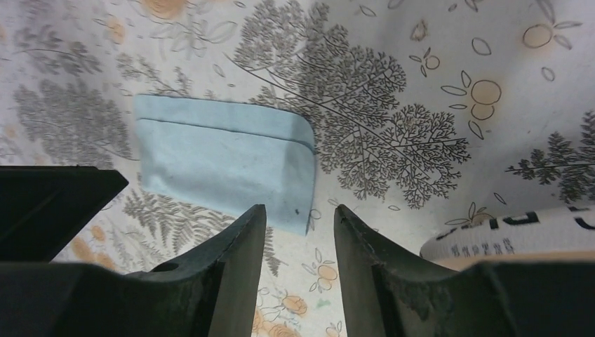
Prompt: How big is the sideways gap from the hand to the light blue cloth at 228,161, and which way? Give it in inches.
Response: 1.8 inches left, roughly.

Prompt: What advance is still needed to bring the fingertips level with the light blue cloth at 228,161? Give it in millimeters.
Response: Roughly 48 millimeters ahead of the tips.

